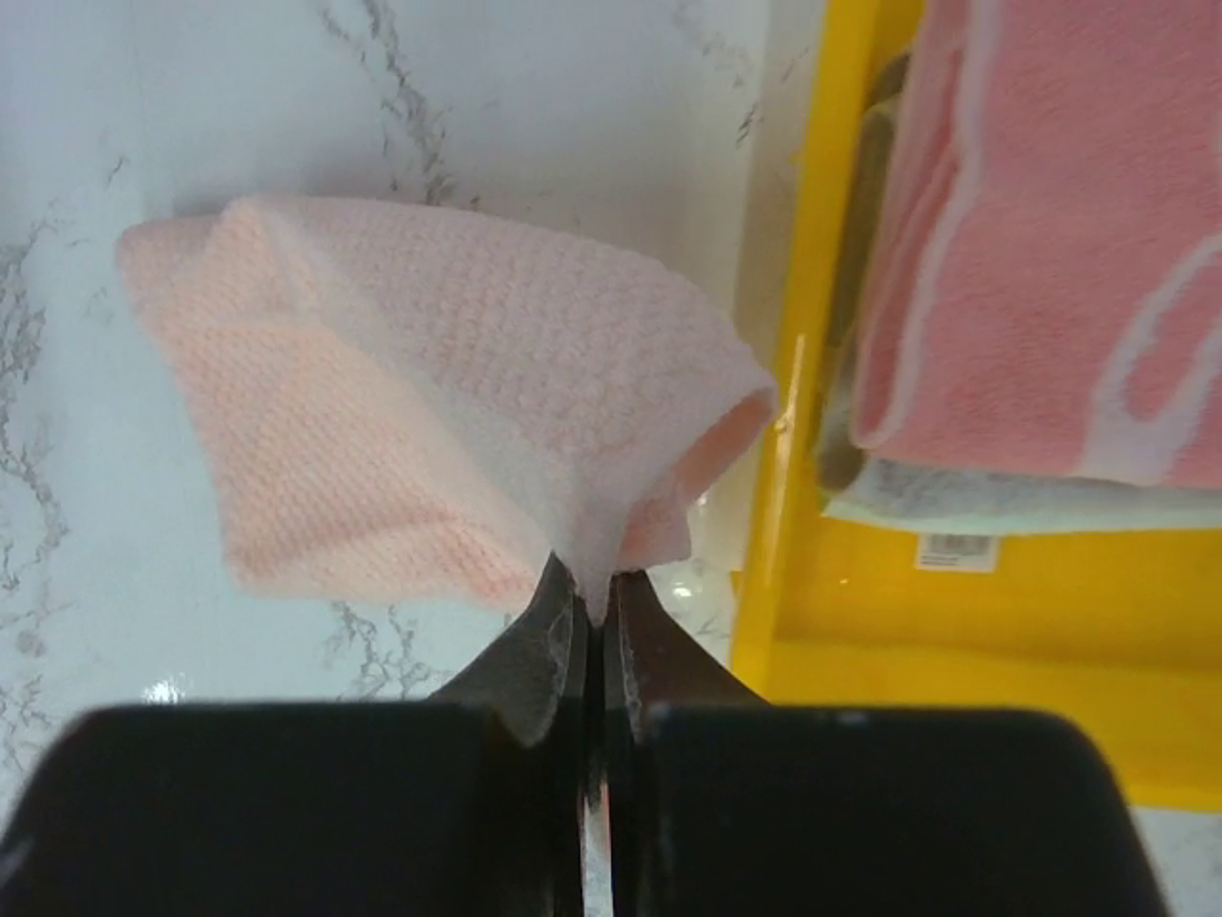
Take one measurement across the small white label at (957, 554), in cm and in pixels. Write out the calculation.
Physical size ~ 3.1 cm
Opposite edges: (917, 554), (997, 554)
Apparent size = 997 - 917 = 80 px
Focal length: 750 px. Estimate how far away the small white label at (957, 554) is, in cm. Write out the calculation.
Distance = focal length * physical size / apparent size = 750 * 3.1 / 80 = 29.1 cm
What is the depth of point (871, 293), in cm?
19.6
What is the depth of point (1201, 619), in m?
0.29
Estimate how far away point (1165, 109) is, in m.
0.17
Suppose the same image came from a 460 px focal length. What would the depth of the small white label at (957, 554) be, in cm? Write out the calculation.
Distance = focal length * physical size / apparent size = 460 * 3.1 / 80 = 17.8 cm
